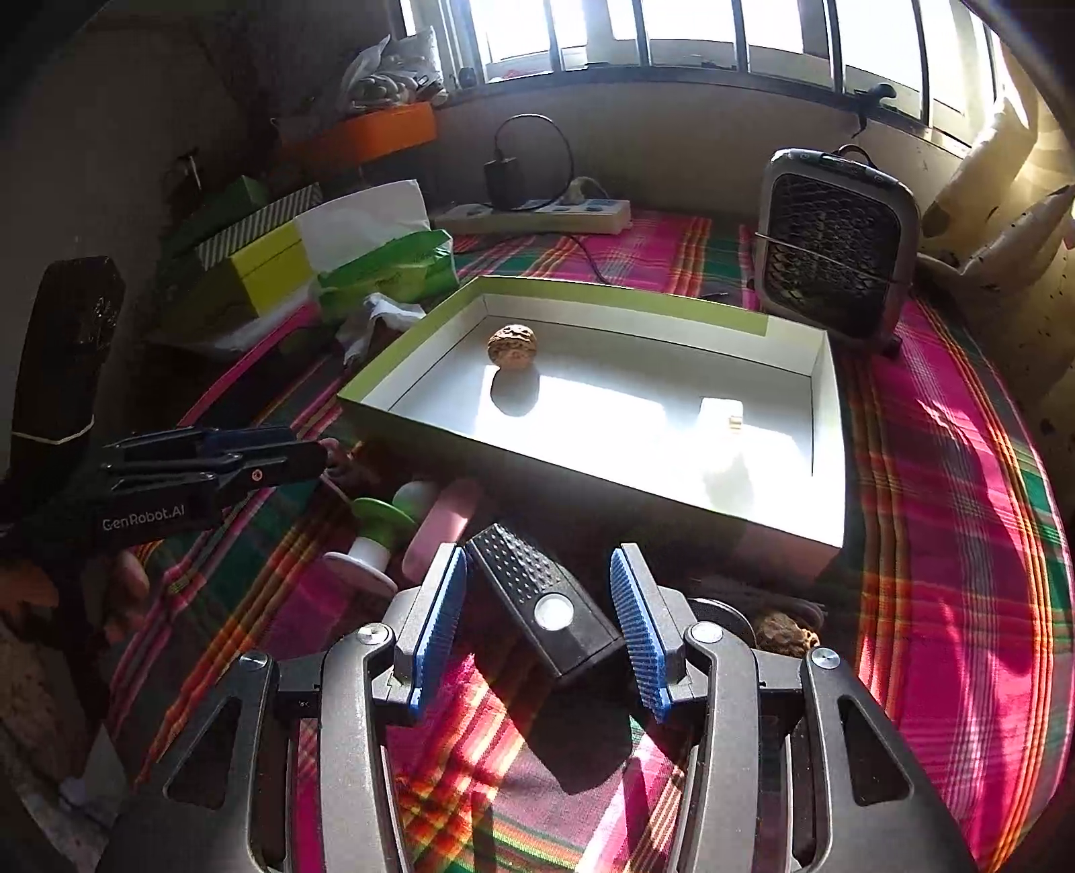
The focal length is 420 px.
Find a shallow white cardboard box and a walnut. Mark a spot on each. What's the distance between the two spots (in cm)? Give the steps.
Shallow white cardboard box: pixel (636, 383), depth ~ 22.8 cm
Walnut: pixel (512, 346), depth ~ 23.6 cm
Gap across the image ~ 7.4 cm
Depth gap = 23.6 - 22.8 = 0.8 cm
Straight-line distance = sqrt(gap across the image**2 + depth gap**2) = sqrt(7.4**2 + 0.8**2) = 7.4 cm
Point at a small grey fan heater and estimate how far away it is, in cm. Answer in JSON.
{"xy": [838, 234], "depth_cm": 18.1}
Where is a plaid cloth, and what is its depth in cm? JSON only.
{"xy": [476, 768], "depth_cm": 11.1}
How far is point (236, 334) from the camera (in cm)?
42.4
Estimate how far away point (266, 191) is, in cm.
42.1
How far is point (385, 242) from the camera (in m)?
0.34
